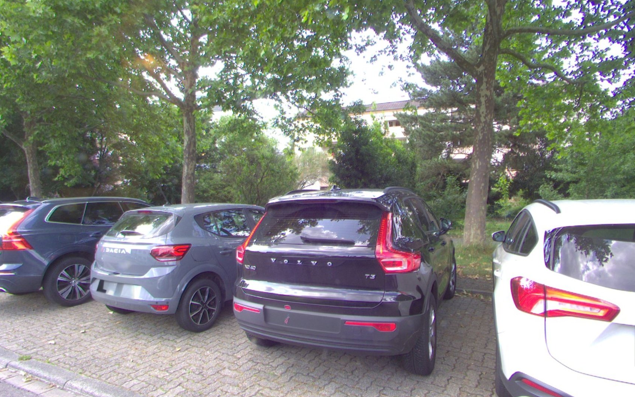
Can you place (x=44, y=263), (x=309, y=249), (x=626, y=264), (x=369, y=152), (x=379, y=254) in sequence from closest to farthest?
1. (x=626, y=264)
2. (x=379, y=254)
3. (x=309, y=249)
4. (x=44, y=263)
5. (x=369, y=152)

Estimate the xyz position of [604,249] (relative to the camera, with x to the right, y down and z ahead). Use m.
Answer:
(1.67, 0.29, 2.17)

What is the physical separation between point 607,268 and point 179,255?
3.78m

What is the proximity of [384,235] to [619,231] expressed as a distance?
4.67 ft

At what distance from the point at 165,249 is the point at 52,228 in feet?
8.38

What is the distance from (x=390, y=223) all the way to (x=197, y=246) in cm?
244

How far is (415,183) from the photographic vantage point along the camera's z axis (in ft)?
50.8

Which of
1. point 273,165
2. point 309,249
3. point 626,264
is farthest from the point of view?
point 273,165

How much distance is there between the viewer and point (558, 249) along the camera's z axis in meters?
2.26

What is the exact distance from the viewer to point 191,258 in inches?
166

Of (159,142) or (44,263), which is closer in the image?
(44,263)

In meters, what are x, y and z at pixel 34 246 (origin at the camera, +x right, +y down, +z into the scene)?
(-4.08, 0.66, 5.12)

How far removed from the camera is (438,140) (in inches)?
946

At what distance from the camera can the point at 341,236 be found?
3029mm

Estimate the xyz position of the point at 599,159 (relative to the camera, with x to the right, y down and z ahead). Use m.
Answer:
(10.93, -1.43, 14.52)

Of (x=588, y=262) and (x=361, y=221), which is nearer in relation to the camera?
(x=588, y=262)

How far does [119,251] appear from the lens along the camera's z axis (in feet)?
13.8

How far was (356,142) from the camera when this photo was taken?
49.6 feet

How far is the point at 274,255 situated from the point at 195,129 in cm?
1111

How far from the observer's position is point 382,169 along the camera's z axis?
16687mm

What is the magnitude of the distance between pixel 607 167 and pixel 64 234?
61.8ft

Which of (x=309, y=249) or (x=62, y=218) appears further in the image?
(x=62, y=218)

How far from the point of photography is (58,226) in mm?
5444
